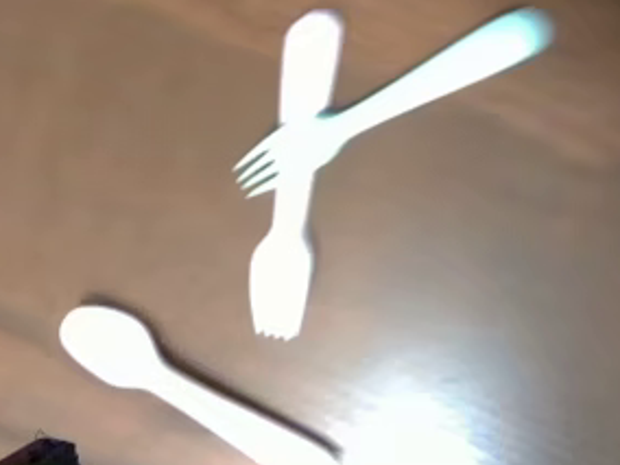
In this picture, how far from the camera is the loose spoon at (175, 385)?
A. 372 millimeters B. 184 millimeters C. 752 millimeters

A. 372 millimeters

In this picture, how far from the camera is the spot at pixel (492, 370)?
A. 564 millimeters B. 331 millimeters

B. 331 millimeters

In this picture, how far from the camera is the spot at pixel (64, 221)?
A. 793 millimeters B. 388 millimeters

B. 388 millimeters

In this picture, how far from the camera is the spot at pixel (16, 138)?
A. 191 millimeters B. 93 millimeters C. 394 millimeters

C. 394 millimeters

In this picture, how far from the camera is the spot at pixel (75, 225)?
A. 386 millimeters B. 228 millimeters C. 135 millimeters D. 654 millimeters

A. 386 millimeters

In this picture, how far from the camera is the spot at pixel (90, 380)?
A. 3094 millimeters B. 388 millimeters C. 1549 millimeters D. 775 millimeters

B. 388 millimeters

